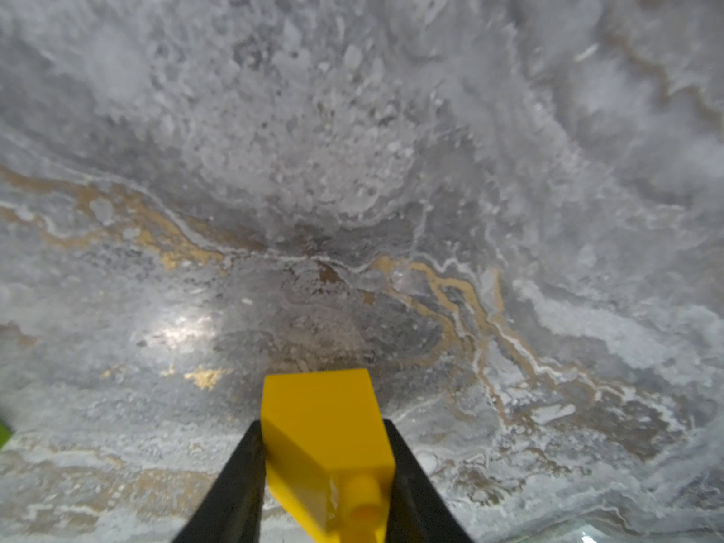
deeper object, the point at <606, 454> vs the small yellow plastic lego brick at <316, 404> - the point at <606, 454>
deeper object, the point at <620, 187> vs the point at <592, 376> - the point at <592, 376>
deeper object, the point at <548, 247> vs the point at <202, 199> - the point at <548, 247>
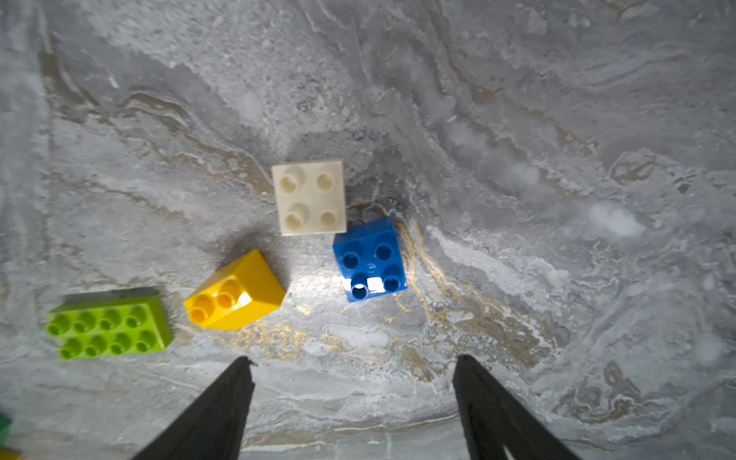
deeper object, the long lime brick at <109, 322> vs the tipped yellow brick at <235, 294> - the long lime brick
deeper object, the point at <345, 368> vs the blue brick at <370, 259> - the point at <345, 368>
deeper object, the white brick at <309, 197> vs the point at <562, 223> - the point at <562, 223>
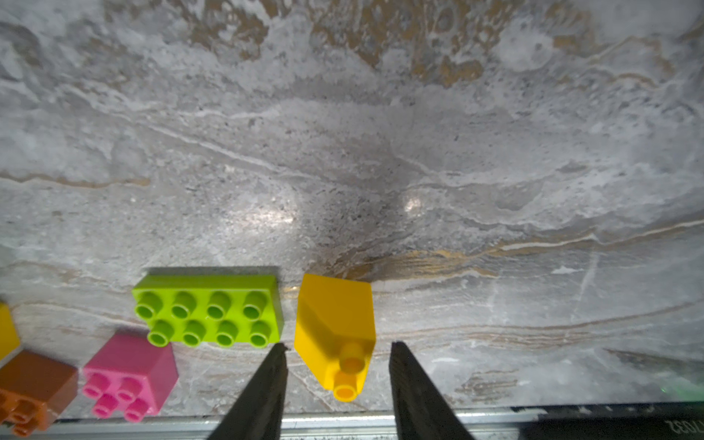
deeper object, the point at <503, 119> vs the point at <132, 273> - the point at <132, 273>
